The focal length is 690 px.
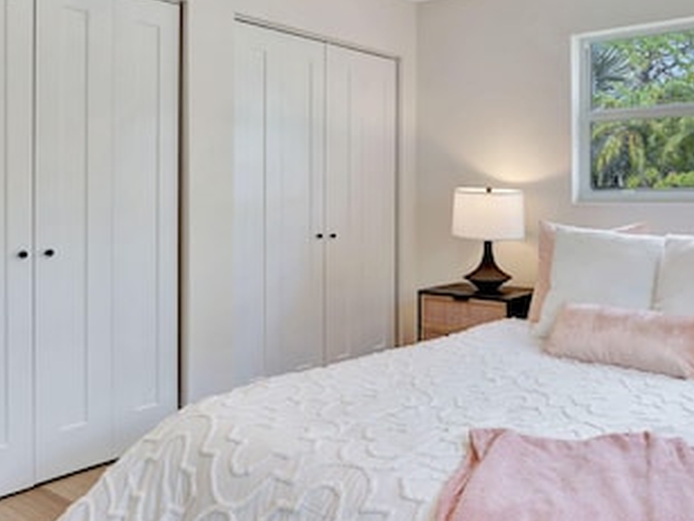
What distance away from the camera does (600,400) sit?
1904 millimetres

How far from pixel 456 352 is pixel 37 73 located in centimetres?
198

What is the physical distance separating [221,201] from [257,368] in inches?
35.6

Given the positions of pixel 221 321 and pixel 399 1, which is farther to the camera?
pixel 399 1

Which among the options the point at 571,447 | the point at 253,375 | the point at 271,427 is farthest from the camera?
the point at 253,375

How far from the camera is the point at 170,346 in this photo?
3.50m

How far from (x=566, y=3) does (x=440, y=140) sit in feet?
3.79

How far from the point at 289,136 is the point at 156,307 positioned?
1.13 meters

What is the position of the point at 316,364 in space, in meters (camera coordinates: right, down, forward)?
(-0.15, 0.59, 4.13)

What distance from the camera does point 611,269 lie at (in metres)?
2.62

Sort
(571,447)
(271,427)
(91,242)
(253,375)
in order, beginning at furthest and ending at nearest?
(253,375) > (91,242) > (271,427) > (571,447)

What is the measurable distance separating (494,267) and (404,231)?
0.82 m

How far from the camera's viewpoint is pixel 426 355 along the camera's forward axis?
249 centimetres

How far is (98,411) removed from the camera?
328cm

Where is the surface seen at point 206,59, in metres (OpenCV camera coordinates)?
(-0.65, -0.97, 3.47)

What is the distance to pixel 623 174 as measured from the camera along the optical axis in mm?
3543

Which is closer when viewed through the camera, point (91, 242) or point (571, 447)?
point (571, 447)

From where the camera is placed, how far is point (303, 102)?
12.8 ft

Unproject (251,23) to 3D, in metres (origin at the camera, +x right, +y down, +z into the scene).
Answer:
(-0.47, -1.22, 3.67)

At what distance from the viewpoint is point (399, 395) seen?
2.02 meters

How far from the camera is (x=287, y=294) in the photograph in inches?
155

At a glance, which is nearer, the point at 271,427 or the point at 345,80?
the point at 271,427

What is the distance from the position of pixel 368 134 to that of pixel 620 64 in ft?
5.10
